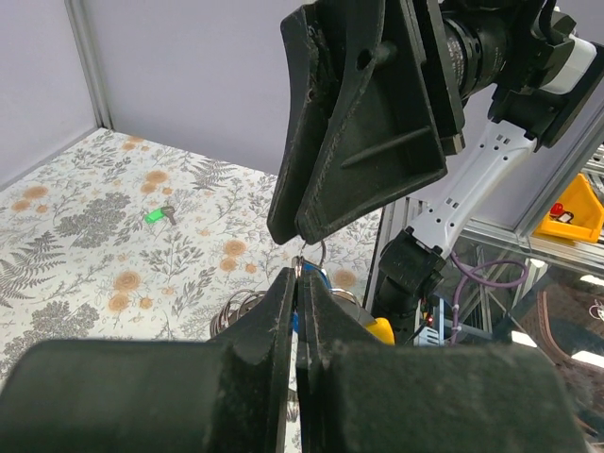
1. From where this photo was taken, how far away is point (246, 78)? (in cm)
Approximately 76.5 cm.
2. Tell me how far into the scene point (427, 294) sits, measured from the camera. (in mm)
507 mm or so.
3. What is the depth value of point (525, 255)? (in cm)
76.2 cm, roughly.
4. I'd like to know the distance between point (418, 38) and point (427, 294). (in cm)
That's roughly 40.3 cm.
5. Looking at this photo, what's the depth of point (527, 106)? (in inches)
It's roughly 18.0 in from the lens.
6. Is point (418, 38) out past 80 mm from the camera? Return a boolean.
true
